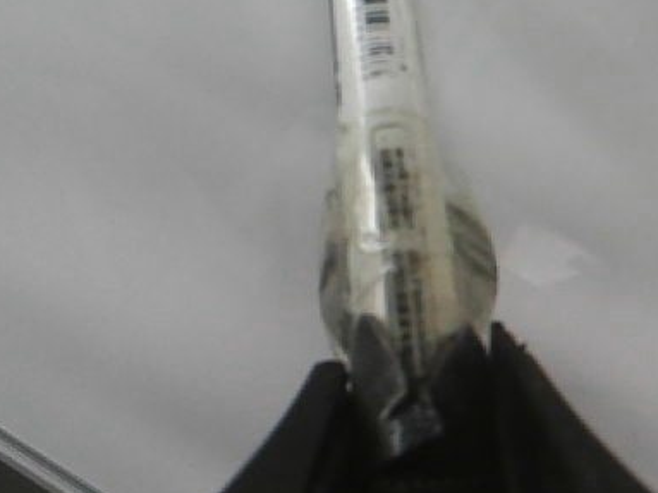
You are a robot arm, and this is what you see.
Question: Depth to point (454, 368), please.
Answer: 10.5 centimetres

Question: From where this photo was taken, how far away is point (597, 110)?
Answer: 19.9 centimetres

Question: Checking: how far is point (505, 382) from my camera right now?
Answer: 10.1 centimetres

Question: As seen in the photo, which lies farther from the camera: point (430, 215) or point (392, 444)?
Answer: point (430, 215)

